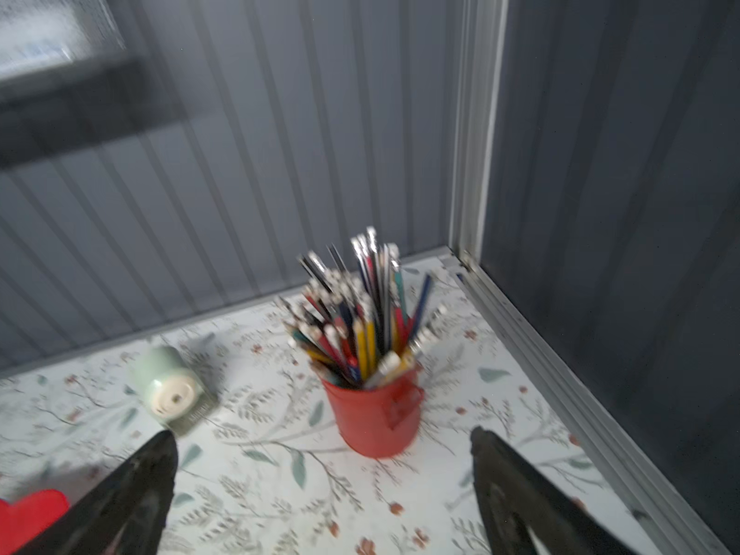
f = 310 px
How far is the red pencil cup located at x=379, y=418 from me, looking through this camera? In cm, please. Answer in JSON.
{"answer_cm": 26.6}
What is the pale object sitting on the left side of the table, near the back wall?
Looks like a pale green pencil sharpener
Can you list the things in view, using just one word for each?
Pencils, cup, sharpener, tablecloth, wall, gripper
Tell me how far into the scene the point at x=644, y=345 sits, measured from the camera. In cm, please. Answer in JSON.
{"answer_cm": 30.8}
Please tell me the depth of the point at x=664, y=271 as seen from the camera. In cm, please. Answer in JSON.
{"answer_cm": 27.4}
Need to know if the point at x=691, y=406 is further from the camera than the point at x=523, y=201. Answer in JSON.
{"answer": false}
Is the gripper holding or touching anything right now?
No, nothing
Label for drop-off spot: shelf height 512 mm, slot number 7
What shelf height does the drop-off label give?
512 mm
